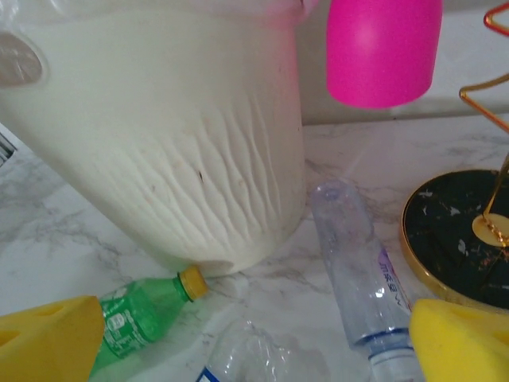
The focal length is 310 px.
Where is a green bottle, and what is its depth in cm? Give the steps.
Location: (140, 310)
Edges: (125, 285), (154, 341)
Span in pixels = √((154 - 125)² + (341 - 285)²) = 63 px
Real span ≈ 5.8 cm
Distance = focal length · real span / span in pixels = 310 · 5.8 / 63 = 28.5 cm
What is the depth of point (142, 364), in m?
0.294
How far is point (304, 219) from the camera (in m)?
0.360
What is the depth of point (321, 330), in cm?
27.6
